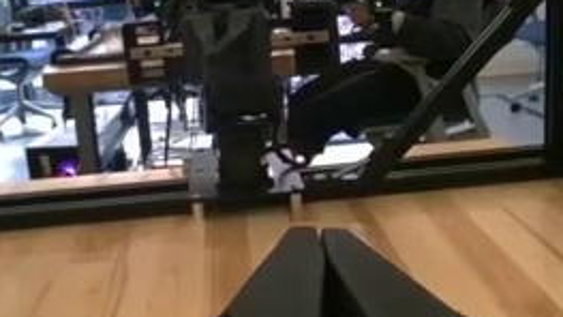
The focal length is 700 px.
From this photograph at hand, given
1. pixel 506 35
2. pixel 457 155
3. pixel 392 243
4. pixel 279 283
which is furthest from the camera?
pixel 457 155

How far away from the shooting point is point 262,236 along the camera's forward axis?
68.4 cm

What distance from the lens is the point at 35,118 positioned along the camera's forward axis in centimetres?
412.8

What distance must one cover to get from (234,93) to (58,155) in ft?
6.230

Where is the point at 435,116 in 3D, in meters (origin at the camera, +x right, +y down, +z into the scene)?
(0.166, -0.045, 0.756)

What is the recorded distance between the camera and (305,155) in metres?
0.817

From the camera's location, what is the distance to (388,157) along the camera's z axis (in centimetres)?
76.8

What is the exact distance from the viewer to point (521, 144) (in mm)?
840

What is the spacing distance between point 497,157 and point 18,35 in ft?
11.291

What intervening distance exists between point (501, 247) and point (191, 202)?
32.7cm

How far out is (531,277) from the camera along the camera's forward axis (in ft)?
1.859

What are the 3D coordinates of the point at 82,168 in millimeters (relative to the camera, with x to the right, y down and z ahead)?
(-598, 29, 2066)

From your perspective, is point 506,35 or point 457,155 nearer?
point 506,35

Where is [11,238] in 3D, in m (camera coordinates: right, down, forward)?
(-0.285, 0.085, 0.723)

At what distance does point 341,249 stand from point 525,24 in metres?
0.758

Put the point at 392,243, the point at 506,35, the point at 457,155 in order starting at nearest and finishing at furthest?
the point at 392,243, the point at 506,35, the point at 457,155

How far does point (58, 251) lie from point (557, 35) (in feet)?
1.854

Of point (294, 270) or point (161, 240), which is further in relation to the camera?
point (161, 240)

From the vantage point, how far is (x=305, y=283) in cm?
8.4

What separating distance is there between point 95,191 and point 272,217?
0.222m

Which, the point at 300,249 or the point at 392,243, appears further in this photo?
the point at 392,243

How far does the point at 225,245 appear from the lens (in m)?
0.672

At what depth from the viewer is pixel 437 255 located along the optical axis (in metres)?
0.619
